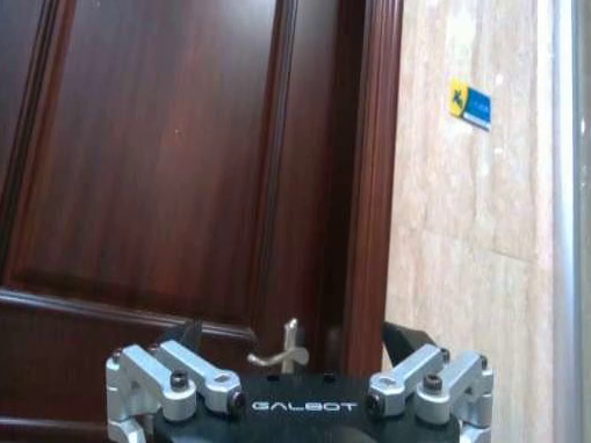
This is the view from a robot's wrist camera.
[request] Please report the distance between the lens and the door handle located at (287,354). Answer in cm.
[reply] around 73.1 centimeters
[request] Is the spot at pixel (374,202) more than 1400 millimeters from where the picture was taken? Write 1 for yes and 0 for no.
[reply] 0
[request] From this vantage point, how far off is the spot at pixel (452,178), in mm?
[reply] around 826 millimeters
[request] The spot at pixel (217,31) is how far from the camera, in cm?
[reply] around 73.7 centimeters
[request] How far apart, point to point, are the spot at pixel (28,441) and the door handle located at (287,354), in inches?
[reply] around 16.8 inches
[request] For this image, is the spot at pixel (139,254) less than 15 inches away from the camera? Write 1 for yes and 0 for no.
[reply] 0
